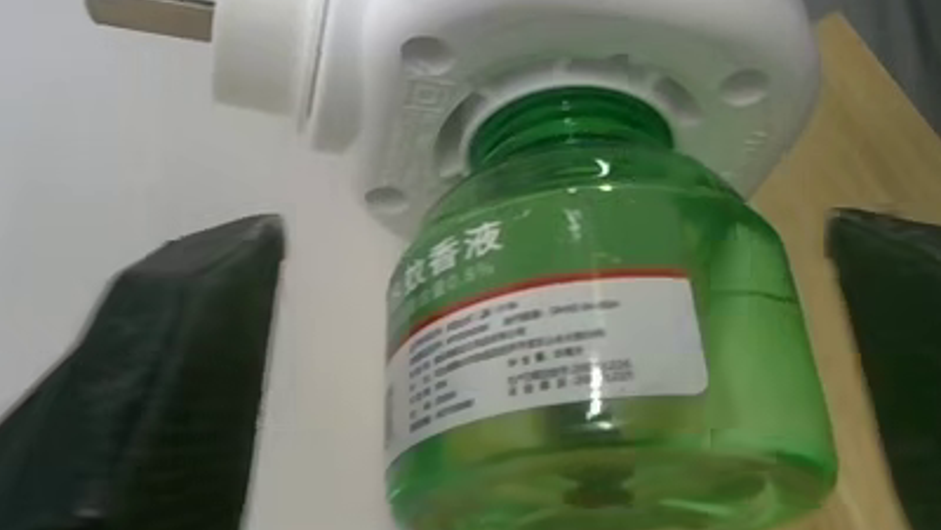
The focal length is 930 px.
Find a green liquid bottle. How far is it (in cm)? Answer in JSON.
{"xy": [603, 382], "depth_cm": 7.8}
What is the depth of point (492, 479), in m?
0.082
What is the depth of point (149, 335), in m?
0.072
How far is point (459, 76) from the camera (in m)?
0.101
